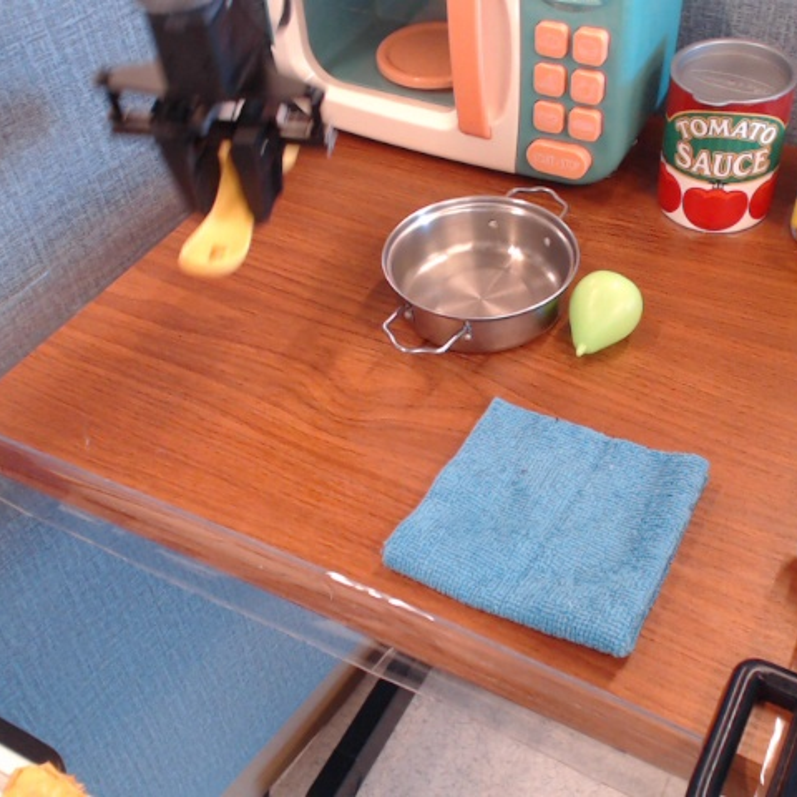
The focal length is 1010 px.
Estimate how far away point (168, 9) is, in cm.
38.5
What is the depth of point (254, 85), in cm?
42.7
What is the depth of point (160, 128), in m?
0.44
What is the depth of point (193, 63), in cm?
41.2
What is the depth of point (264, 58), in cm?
44.1
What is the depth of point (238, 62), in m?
0.42
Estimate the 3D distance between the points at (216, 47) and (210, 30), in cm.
0.7
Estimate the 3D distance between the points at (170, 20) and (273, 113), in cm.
5.6
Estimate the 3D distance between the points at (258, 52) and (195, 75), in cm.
3.8
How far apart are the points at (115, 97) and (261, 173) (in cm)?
7.1
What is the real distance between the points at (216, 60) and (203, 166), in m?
0.06
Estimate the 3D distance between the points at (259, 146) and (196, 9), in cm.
6.4
